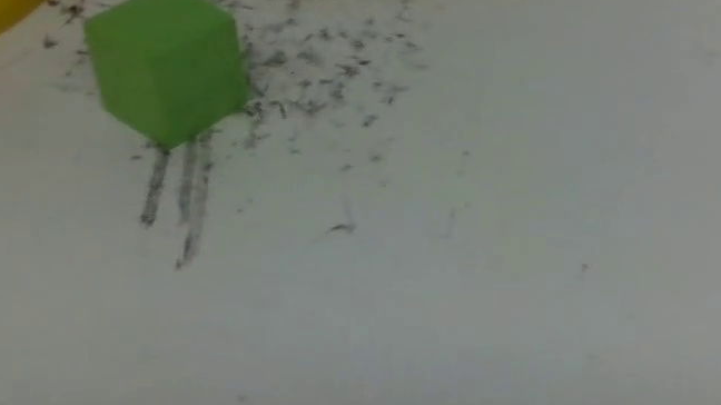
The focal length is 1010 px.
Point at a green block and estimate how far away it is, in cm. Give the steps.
Pixel: (167, 53)
Opposite edges: (100, 94), (237, 37)
Size in the image = sqrt((237 - 100)^2 + (94 - 37)^2) = 148 px
True size ≈ 5.0 cm
Depth = focal length * true size / size in the image = 1010 * 5.0 / 148 = 34.1 cm
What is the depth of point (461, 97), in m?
0.355
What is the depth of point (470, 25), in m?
0.388
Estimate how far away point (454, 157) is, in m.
0.331
